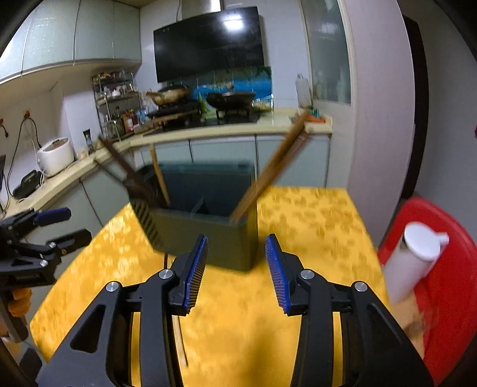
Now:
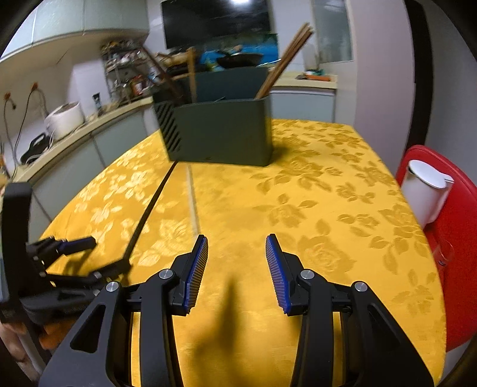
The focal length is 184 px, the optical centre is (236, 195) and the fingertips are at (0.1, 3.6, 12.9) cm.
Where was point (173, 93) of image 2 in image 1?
[145, 196]
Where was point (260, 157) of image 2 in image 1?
[242, 264]
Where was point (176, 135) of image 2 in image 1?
[156, 235]
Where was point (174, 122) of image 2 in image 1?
[151, 223]
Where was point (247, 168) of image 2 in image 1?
[229, 275]
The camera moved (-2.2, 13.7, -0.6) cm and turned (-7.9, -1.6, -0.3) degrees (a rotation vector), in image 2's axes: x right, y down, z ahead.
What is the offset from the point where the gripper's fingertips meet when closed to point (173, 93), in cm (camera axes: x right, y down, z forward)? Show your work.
Same point in image 1: (145, 196)
Lens distortion: too large to triangulate
Depth ≈ 26.2 cm
Right of the camera ≈ -10.5 cm
Down from the camera ≈ -17.1 cm
Offset = (right, down, depth) − fingertips = (-10.5, -17.1, 26.2) − (0.1, 3.6, 12.9) = (-10.6, -20.7, 13.3) cm
Between the fingers? no
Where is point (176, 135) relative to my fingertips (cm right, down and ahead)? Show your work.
Same point in image 1: (156, 235)
Lens distortion: too large to triangulate
Depth ≈ 31.7 cm
Right of the camera ≈ -11.1 cm
Down from the camera ≈ -11.1 cm
Offset = (right, down, depth) − fingertips = (-11.1, -11.1, 31.7) − (0.1, 3.6, 12.9) = (-11.2, -14.7, 18.8) cm
Between the fingers? no
